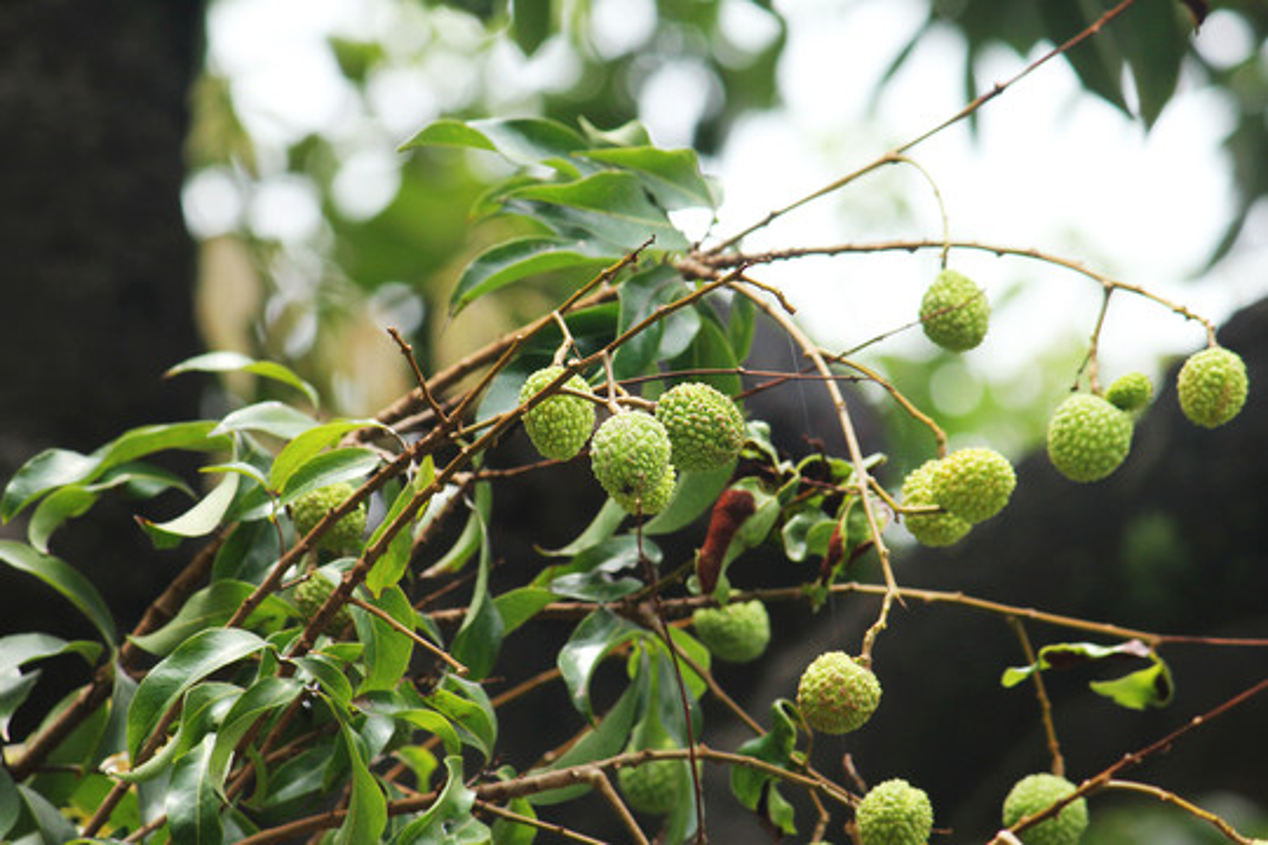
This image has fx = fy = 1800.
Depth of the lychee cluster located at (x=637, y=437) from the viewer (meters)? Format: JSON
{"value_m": 0.517}
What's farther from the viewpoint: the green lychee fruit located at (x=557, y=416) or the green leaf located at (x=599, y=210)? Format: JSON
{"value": "green leaf"}
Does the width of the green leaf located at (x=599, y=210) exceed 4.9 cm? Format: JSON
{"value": false}
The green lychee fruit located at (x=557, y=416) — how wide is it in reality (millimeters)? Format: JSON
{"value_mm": 28}
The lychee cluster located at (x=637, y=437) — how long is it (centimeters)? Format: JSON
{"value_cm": 6.4}
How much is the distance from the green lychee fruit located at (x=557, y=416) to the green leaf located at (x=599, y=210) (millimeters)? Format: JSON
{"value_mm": 137}
